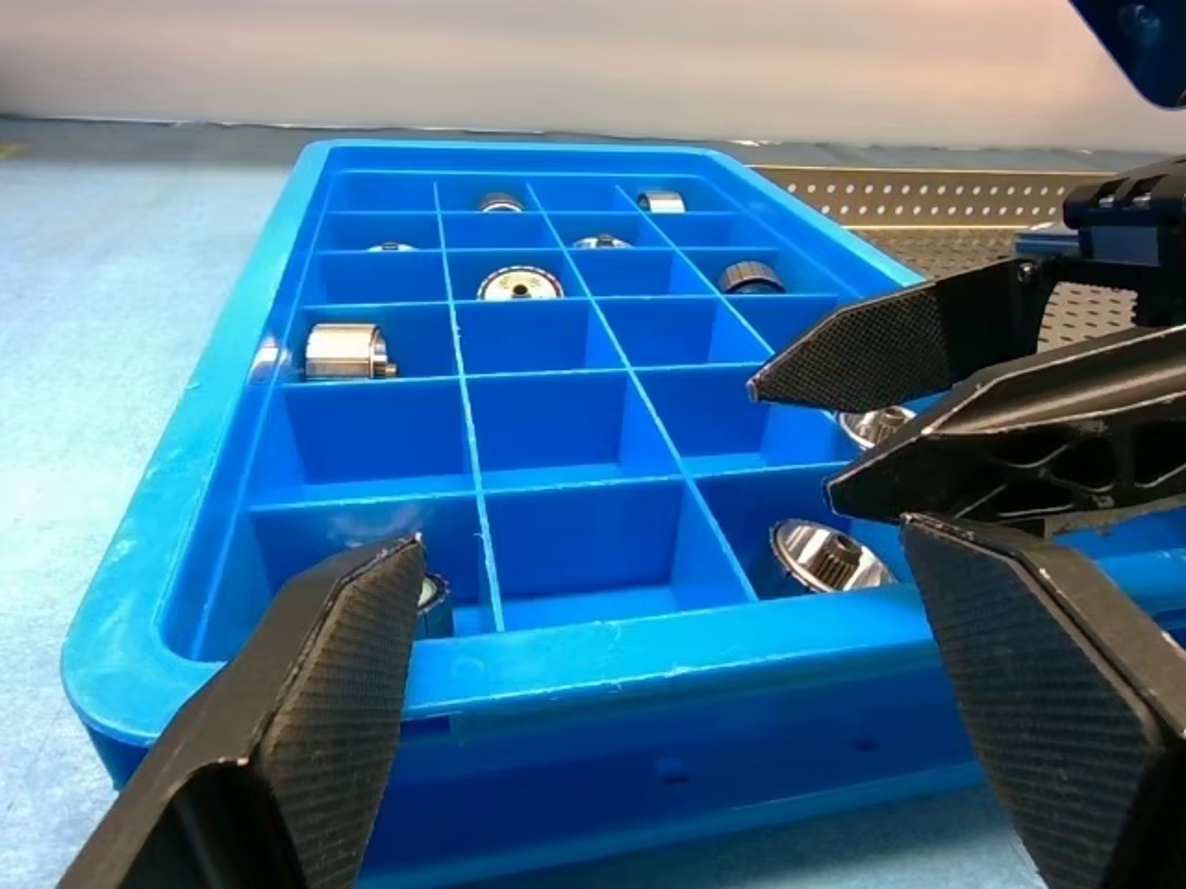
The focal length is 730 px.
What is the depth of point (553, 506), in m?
0.18
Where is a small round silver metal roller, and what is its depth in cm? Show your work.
Location: (521, 282)
Opposite edges: (480, 285), (558, 282)
Span in the image = √((558 - 480)² + (285 - 282)²) = 78 px
True span ≈ 3.0 cm
Depth = focal length · true span / span in the image = 730 · 3.0 / 78 = 28.1 cm
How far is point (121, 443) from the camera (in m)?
0.25
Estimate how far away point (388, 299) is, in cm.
27.7
